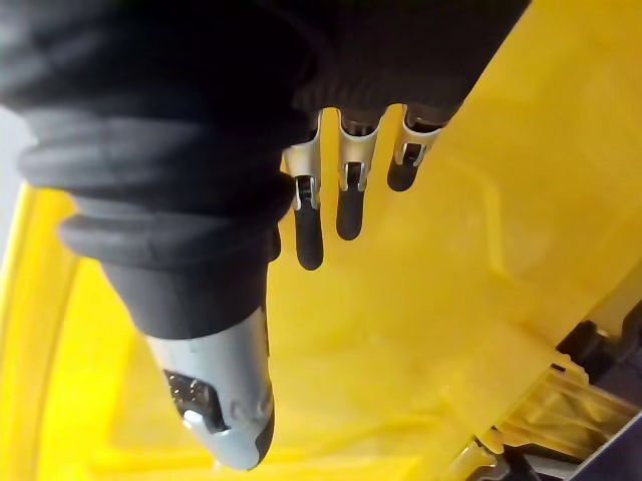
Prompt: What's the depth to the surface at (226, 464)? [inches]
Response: It's roughly 3.0 inches from the lens.

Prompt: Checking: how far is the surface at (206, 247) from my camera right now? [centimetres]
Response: The depth is 5.1 centimetres.

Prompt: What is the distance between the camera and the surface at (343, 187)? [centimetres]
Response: Approximately 15.3 centimetres.

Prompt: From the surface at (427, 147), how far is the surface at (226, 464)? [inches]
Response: Around 5.1 inches.

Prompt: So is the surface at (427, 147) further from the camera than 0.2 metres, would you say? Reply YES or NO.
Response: NO

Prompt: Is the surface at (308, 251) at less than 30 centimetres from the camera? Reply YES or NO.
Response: YES

